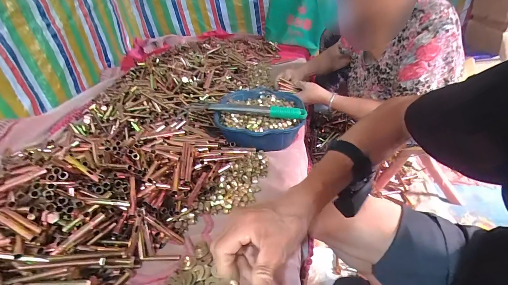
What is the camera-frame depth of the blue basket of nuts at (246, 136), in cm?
72.2
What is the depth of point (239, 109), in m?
0.660
